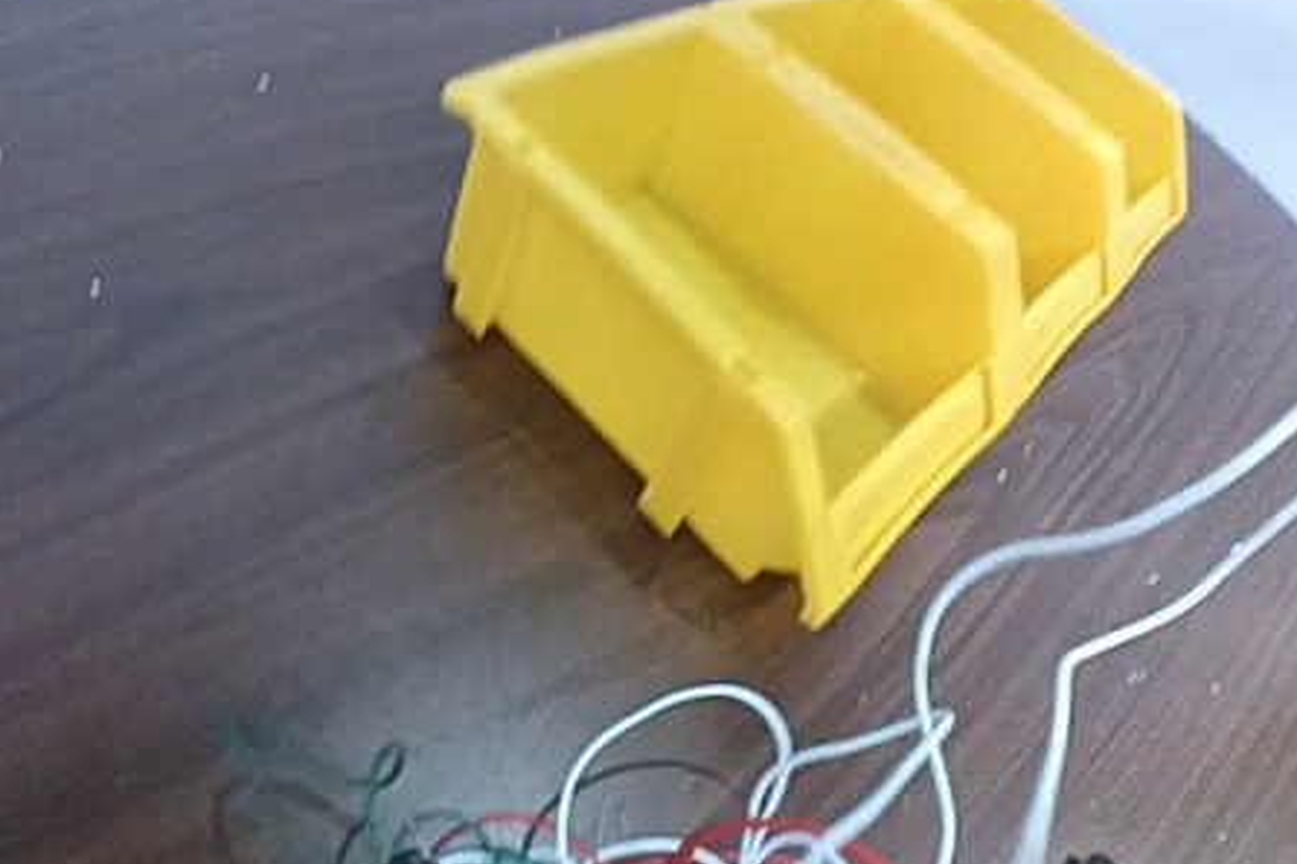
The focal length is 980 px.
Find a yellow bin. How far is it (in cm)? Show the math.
Location: (798, 228)
Edge pixels: (606, 33), (1019, 409)
Apparent span = sqrt((1019 - 606)^2 + (409 - 33)^2) = 559 px
True span: about 18.9 cm
Depth = focal length * true span / apparent span = 980 * 18.9 / 559 = 33.1 cm
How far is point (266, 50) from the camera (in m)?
0.357
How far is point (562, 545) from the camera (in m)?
0.278
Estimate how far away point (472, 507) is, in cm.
27.4
